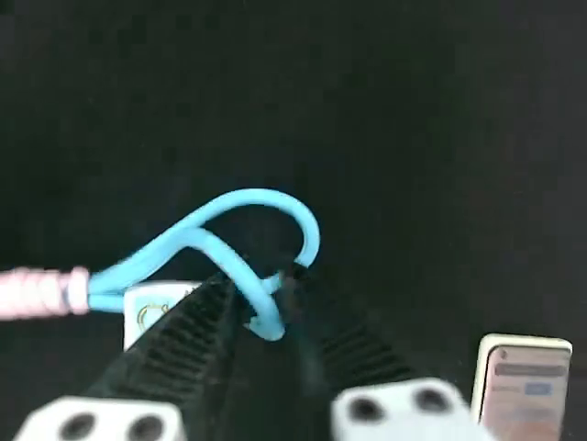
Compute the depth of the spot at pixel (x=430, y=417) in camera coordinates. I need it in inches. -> 3.0 in
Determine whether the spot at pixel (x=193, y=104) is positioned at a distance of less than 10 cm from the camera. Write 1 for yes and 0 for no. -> 0
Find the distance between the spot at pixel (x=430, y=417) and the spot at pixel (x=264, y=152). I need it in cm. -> 12.9 cm
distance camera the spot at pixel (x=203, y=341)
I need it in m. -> 0.099 m
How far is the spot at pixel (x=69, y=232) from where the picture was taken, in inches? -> 6.6 in
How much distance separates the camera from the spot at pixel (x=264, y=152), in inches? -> 7.1 in
